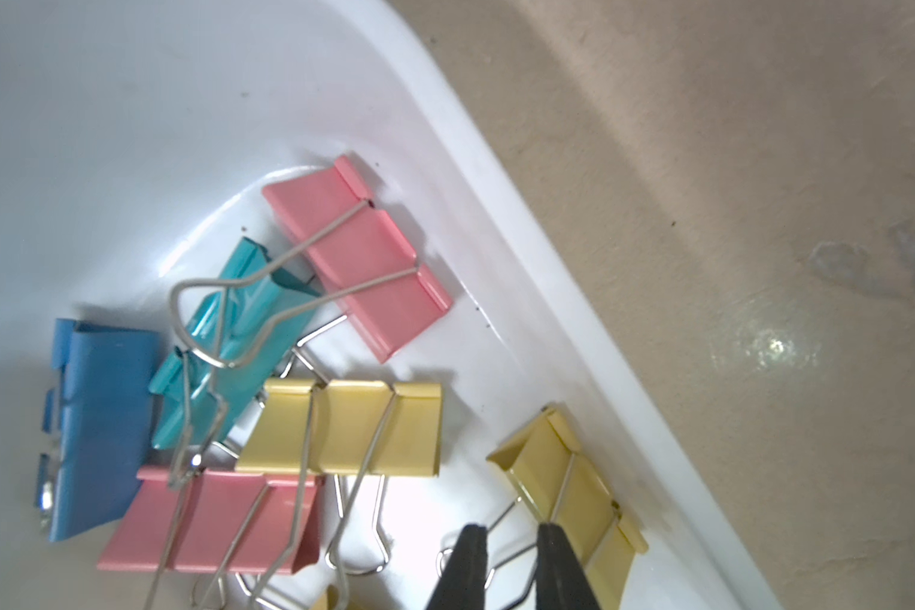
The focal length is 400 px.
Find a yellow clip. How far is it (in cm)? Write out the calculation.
Pixel: (544, 464)
Edge pixels: (520, 430), (628, 575)
Size in pixels = √((628 - 520)² + (575 - 430)²) = 181 px
Real size ≈ 5.2 cm
Depth = focal length · real size / size in pixels = 400 · 5.2 / 181 = 11.5 cm
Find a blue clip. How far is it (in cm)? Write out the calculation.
Pixel: (97, 404)
Edge pixels: (86, 529), (106, 327)
Size in pixels = √((106 - 86)² + (529 - 327)²) = 203 px
Real size ≈ 5.1 cm
Depth = focal length · real size / size in pixels = 400 · 5.1 / 203 = 10.0 cm
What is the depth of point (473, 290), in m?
0.127
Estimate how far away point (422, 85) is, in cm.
6.2
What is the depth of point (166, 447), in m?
0.117
